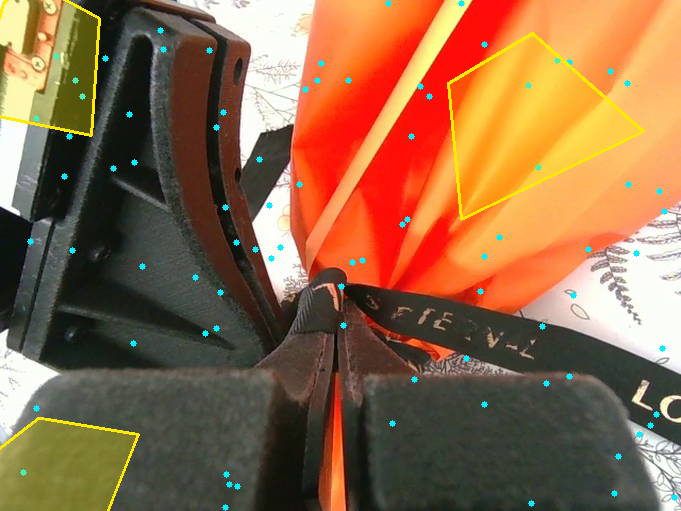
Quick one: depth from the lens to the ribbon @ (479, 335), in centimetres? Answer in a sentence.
It's roughly 16.1 cm from the lens.
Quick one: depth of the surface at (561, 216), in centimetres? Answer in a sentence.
The camera is 14.2 cm from the surface at (561, 216).
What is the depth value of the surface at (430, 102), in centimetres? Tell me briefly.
Approximately 17.0 cm.
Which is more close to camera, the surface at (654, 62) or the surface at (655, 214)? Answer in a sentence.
Pretty sure it's the surface at (654, 62).
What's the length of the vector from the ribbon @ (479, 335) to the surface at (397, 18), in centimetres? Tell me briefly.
Estimated: 12.6 cm.
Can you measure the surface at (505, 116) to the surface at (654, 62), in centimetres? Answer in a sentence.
The distance is about 4.5 cm.
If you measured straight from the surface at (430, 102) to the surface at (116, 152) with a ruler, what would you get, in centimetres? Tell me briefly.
Close to 12.2 cm.
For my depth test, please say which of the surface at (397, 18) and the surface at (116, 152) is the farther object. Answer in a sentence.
The surface at (397, 18) is farther.
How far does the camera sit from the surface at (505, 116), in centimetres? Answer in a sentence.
I'd estimate 15.4 cm.
